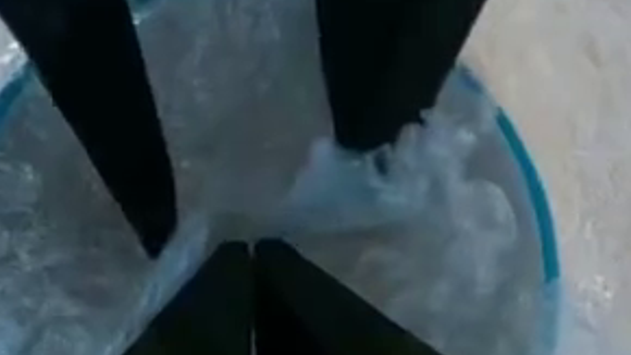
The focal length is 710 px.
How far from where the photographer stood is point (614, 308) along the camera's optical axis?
217 millimetres

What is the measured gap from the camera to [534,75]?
245mm

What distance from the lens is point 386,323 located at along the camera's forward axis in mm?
79

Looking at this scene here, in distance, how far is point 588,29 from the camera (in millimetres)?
255

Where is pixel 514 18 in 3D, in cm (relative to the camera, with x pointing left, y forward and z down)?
(-6.6, 25.3, -5.4)

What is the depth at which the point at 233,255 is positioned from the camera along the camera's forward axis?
9.5 centimetres

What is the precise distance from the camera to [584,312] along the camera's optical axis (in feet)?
0.70

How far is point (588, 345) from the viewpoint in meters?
0.21

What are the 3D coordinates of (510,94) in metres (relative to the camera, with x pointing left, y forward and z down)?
(-0.061, 0.241, -0.027)

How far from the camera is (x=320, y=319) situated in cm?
7.8

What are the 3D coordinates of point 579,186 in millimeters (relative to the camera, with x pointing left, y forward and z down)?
(-78, 230, 2)

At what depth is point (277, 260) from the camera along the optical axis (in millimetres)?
94
